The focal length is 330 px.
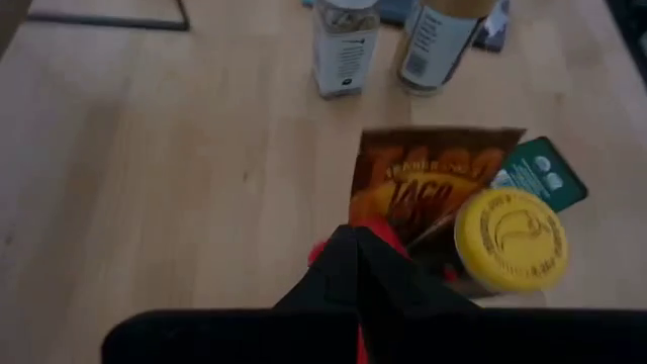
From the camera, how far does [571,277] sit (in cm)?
25.2

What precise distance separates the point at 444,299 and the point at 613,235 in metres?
0.30

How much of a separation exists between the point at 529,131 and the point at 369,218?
0.678ft

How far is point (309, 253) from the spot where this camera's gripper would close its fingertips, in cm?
14.2

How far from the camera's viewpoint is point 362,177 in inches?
6.90

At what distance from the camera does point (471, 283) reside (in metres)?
0.16

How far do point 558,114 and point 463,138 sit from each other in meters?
0.23

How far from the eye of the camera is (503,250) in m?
0.14

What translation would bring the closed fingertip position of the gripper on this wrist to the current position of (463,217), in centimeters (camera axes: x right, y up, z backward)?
(5.5, 0.4, -4.4)

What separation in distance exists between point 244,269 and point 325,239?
2.52 inches

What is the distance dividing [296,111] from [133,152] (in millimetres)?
142

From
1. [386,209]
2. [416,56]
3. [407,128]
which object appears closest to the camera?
[407,128]

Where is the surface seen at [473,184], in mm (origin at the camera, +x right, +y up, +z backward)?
(81, 0, -179)

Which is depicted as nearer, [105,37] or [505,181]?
[505,181]

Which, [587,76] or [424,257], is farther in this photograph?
[587,76]

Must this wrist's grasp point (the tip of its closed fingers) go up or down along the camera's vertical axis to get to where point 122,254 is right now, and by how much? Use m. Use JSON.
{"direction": "down", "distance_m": 0.032}

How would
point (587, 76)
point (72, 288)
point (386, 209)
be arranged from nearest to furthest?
point (386, 209) → point (72, 288) → point (587, 76)

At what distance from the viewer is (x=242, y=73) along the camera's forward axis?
0.31 metres

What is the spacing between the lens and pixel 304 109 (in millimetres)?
299

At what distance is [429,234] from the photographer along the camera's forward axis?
0.20 m

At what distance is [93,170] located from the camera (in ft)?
0.87

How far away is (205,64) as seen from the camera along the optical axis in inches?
12.35

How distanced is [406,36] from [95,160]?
278 mm

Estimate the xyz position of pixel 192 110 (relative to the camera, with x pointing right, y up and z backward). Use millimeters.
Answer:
(-119, 67, -292)

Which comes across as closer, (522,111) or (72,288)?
(72,288)

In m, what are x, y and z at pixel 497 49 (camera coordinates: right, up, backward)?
(0.179, 0.142, -0.339)

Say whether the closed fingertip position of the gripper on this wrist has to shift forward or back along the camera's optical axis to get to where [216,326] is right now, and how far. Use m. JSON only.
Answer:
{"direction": "back", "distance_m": 0.074}
